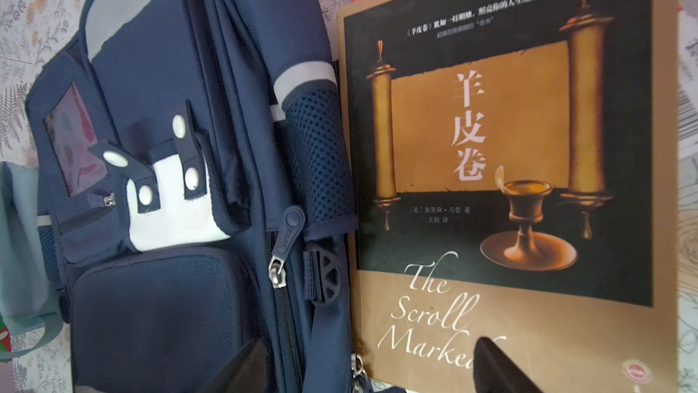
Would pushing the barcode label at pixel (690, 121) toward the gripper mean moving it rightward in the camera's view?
no
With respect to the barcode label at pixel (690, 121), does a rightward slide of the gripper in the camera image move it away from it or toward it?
toward it
